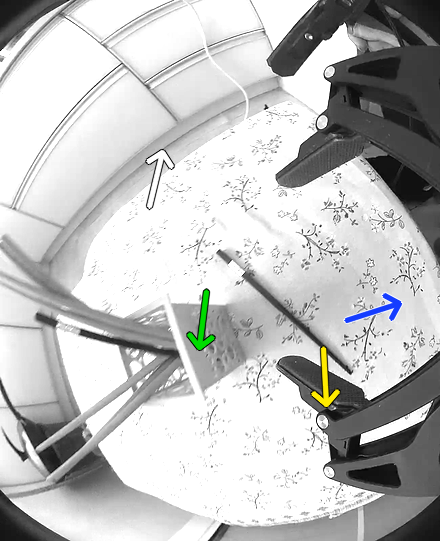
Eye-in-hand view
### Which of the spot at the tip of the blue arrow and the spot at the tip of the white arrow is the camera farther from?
The spot at the tip of the white arrow

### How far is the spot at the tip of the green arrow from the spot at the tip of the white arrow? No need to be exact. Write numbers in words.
Eight hundred seventeen millimetres

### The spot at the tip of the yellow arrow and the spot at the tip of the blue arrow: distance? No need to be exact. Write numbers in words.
One hundred seventy millimetres

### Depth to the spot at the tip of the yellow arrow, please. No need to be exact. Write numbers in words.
Sixty-one millimetres

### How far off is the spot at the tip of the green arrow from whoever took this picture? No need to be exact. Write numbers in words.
One hundred forty-eight millimetres

